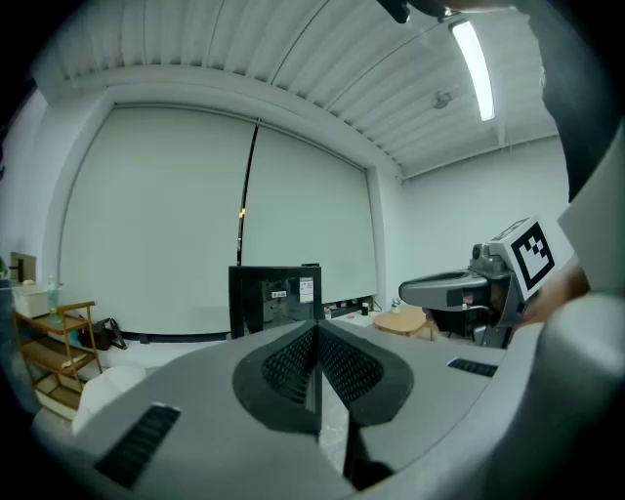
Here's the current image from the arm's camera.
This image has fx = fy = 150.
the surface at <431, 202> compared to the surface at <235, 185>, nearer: the surface at <235, 185>
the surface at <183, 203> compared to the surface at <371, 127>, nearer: the surface at <183, 203>
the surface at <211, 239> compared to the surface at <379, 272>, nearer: the surface at <211, 239>
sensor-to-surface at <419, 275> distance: 2.32 meters
